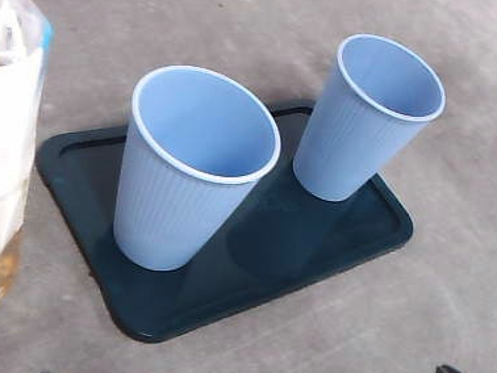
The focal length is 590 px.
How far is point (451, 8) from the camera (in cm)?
77.1
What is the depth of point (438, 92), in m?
0.421
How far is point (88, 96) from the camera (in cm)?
44.8
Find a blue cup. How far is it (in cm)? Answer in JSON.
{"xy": [338, 145], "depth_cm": 42.4}
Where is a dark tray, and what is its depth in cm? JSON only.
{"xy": [288, 239], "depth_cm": 43.6}
